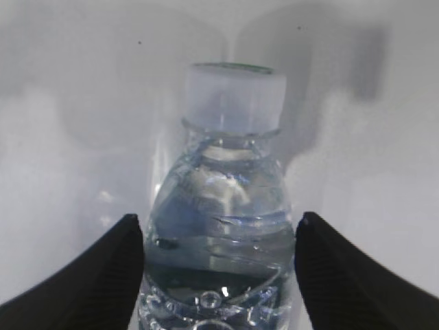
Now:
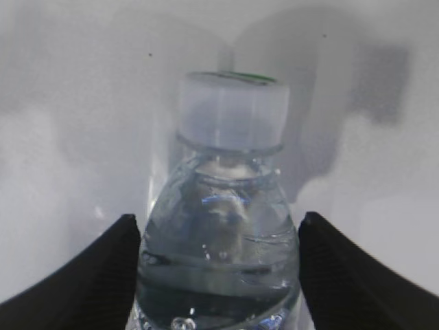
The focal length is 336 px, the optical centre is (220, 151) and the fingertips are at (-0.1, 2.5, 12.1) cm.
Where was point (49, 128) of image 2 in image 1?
[50, 114]
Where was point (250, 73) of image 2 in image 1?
[248, 64]
